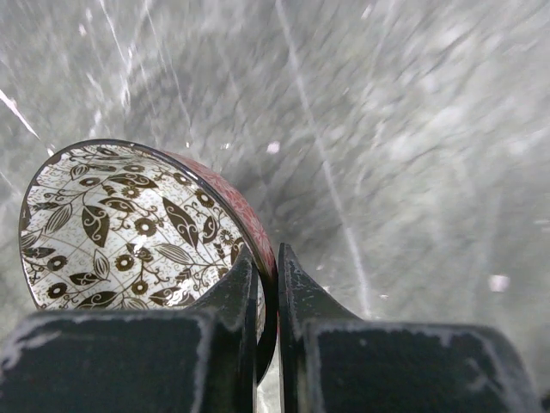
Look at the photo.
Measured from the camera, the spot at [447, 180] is 7.9 inches away.
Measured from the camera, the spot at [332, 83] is 8.0 inches away.
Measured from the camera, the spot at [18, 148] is 8.8 inches away.
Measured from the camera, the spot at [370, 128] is 8.0 inches away.
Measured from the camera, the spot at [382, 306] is 8.2 inches away.
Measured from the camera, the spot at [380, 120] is 8.0 inches away.
